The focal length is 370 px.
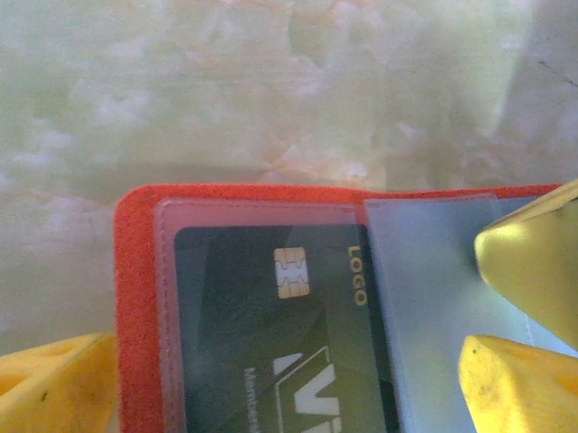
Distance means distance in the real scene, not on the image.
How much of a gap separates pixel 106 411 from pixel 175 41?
0.342 feet

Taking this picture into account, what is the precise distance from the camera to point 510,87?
133 mm

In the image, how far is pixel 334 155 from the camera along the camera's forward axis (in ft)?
0.381

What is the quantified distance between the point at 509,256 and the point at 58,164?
122 mm

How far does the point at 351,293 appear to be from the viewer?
0.091 meters

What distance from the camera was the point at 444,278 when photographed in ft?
0.331

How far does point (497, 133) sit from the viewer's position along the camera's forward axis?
0.423 feet

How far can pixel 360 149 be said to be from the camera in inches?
4.64

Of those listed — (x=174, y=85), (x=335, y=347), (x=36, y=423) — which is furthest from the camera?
(x=174, y=85)

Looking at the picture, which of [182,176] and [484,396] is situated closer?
[484,396]

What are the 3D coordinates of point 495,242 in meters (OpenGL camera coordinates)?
(0.054, -0.007, -0.096)

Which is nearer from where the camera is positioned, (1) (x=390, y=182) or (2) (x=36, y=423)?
(2) (x=36, y=423)

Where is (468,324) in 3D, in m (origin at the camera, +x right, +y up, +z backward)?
(0.049, -0.029, -0.100)

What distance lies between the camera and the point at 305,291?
8.7 cm

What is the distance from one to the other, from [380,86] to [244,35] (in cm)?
4.7

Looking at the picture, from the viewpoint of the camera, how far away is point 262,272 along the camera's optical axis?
85mm

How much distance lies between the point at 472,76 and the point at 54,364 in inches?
5.87

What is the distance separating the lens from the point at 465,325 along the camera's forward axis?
100 mm

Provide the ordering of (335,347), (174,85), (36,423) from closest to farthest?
(36,423) → (335,347) → (174,85)

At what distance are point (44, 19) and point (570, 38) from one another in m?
0.184

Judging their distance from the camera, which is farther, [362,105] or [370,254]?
[362,105]

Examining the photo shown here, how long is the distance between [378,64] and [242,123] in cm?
5.2

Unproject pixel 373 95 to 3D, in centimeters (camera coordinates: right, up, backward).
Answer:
(2.8, 4.0, -12.2)
